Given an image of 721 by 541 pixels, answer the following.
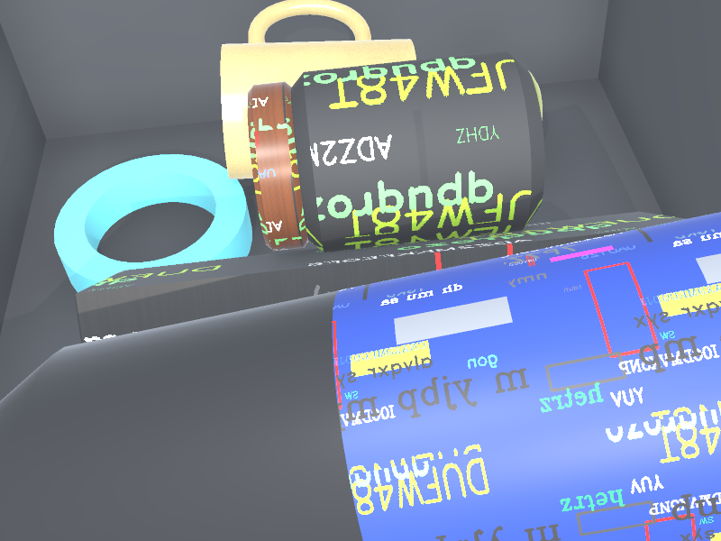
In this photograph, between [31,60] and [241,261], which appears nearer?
[241,261]

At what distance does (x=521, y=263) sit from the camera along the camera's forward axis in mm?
227

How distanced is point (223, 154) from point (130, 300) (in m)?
0.322

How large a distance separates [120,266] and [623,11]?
1.106 ft

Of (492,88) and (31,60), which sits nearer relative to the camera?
(492,88)

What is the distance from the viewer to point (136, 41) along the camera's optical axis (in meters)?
0.581

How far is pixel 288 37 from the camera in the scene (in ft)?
1.934

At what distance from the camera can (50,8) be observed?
1.839 feet

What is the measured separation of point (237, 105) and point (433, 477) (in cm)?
33.7

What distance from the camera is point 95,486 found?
8.33 inches

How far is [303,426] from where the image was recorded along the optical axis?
20.7 centimetres

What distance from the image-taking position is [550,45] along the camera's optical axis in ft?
2.007

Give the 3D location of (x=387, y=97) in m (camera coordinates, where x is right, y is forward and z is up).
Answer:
(0.009, 0.305, 0.057)

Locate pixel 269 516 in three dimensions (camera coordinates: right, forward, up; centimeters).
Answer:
(-2.0, 20.5, -5.5)

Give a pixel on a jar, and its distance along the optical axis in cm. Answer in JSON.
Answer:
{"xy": [397, 152], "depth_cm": 30.2}

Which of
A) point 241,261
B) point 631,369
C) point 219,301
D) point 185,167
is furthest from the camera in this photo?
point 185,167

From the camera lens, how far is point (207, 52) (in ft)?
1.943

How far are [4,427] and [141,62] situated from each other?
16.02 inches
